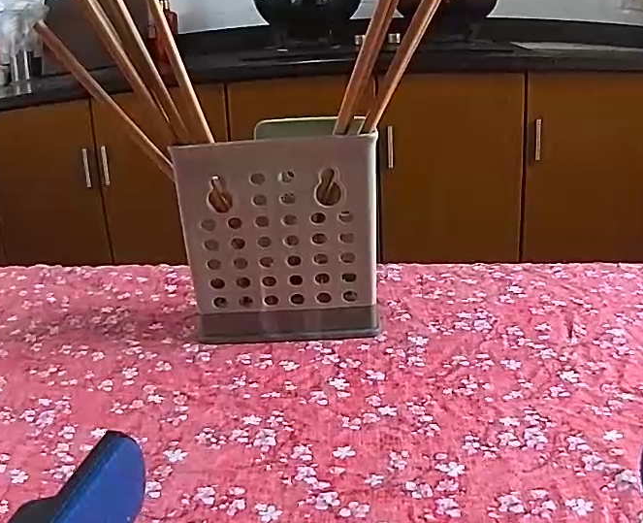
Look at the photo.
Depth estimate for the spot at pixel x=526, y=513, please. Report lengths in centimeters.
Approximately 24.9 cm.

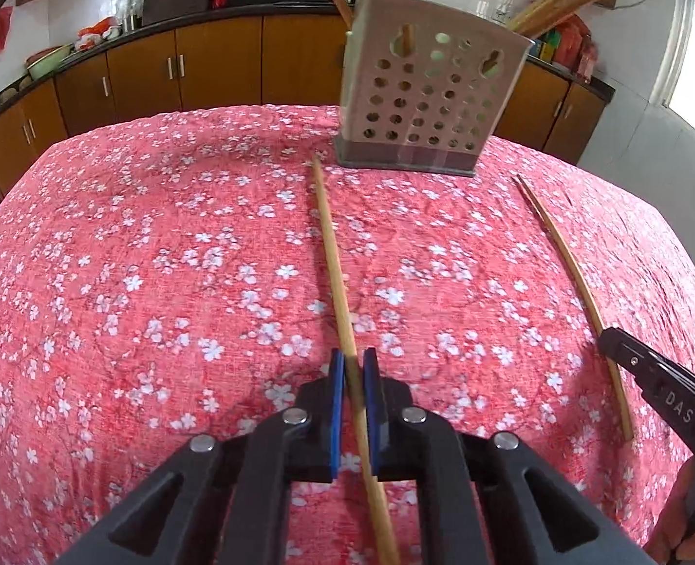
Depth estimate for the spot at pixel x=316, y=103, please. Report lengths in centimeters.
Approximately 116.1 cm.

